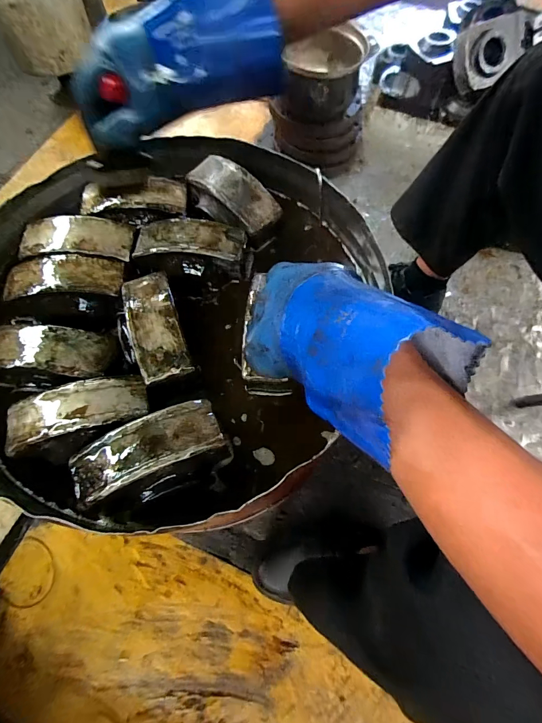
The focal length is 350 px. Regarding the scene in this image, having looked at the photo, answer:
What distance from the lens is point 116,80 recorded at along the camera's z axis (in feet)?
1.002

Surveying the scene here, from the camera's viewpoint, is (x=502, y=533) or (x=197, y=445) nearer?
(x=502, y=533)

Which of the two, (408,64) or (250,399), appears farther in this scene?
(408,64)

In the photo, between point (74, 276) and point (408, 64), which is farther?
point (408, 64)

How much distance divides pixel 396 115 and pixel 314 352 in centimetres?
124.7

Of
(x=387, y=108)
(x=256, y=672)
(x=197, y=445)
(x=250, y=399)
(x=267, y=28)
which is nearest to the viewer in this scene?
(x=267, y=28)

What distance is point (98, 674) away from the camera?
2.040 feet

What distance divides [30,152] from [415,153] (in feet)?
4.449

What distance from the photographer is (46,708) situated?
1.953 ft

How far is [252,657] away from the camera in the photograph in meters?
0.615

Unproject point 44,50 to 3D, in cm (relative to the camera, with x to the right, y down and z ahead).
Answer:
(-73.1, -100.8, 112.2)

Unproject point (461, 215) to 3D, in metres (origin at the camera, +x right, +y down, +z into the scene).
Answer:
(0.318, -0.245, 0.579)

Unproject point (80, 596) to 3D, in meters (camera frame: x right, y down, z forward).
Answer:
(-0.373, 0.460, 0.678)

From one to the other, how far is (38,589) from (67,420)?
54.8 centimetres

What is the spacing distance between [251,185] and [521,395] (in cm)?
72.3

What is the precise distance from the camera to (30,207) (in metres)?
0.549

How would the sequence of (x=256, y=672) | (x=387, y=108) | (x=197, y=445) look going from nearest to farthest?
(x=197, y=445), (x=256, y=672), (x=387, y=108)

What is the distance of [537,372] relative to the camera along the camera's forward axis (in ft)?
2.618

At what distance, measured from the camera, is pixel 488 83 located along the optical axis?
1065mm

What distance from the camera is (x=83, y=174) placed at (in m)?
0.554

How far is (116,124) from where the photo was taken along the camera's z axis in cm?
33.3

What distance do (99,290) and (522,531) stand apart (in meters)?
0.497

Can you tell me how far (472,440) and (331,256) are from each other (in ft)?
1.396
